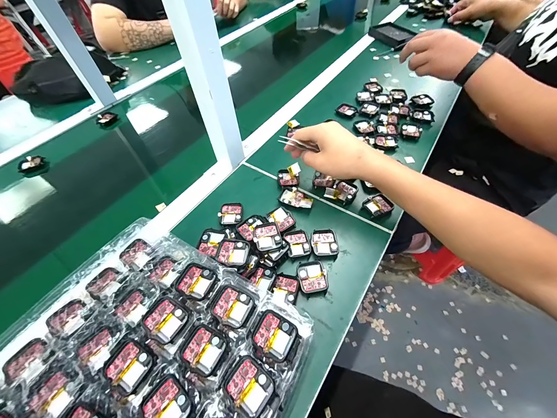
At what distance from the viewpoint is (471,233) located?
0.990 ft

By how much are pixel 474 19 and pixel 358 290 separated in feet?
3.640

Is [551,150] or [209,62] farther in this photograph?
[551,150]

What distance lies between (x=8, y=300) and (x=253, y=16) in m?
1.497

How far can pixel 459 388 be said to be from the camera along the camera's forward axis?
813 millimetres

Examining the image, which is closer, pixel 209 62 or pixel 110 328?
pixel 110 328

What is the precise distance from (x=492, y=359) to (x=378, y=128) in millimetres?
963

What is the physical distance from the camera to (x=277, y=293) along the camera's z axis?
0.318m

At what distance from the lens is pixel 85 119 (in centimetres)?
61.9

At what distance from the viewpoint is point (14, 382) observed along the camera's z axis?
238 millimetres

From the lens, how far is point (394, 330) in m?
0.925

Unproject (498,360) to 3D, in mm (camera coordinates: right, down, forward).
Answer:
(781, 538, 860)

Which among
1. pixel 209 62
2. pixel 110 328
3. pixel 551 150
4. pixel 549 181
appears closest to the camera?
pixel 110 328

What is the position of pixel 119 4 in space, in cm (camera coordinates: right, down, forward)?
(-56.0, -72.1, 85.2)

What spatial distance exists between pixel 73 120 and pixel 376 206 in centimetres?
77.1

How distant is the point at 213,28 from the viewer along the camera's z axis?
0.307m

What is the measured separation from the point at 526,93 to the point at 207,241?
611 mm

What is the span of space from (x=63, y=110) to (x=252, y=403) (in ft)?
2.916

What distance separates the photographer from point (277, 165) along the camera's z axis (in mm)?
458

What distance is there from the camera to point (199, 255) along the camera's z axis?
1.032 ft

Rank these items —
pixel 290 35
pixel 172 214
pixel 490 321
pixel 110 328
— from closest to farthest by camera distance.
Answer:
pixel 110 328 → pixel 172 214 → pixel 490 321 → pixel 290 35

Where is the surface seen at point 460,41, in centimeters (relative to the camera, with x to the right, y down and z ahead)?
(34.8, -32.1, 46.3)

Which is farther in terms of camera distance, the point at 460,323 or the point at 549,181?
the point at 460,323
